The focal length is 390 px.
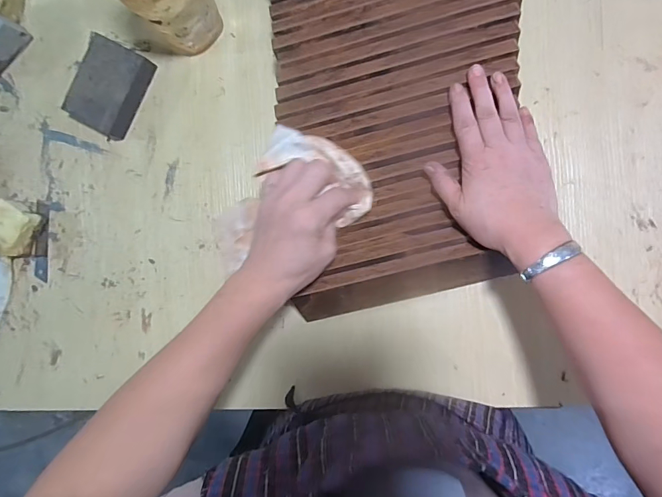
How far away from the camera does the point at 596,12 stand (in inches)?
16.12

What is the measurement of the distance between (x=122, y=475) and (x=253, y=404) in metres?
0.206

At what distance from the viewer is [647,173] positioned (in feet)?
1.324

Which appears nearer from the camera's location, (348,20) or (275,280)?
(275,280)

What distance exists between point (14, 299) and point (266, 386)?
0.333 metres

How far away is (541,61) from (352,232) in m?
0.284

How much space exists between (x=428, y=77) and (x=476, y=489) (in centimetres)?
34.5

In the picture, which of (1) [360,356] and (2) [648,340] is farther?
(1) [360,356]

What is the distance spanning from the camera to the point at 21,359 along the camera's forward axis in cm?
52.2

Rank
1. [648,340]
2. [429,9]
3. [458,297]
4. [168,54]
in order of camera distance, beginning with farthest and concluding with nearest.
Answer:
1. [168,54]
2. [458,297]
3. [429,9]
4. [648,340]

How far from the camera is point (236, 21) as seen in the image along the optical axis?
18.48 inches

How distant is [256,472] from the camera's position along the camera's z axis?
0.235 m

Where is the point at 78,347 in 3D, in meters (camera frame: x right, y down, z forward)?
(-0.309, 0.122, 0.510)

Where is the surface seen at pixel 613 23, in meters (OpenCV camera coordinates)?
(0.308, -0.245, 0.407)

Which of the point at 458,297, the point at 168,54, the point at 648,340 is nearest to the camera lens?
the point at 648,340

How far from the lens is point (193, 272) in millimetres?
486

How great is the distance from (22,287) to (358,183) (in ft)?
1.455

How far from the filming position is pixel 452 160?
15.10 inches

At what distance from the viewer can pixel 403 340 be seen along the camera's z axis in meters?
0.449

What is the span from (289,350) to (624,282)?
1.249 ft

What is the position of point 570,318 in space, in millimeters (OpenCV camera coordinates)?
(185, 54, 292)

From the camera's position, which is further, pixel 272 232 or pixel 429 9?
pixel 429 9

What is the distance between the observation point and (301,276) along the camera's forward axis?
1.136 feet
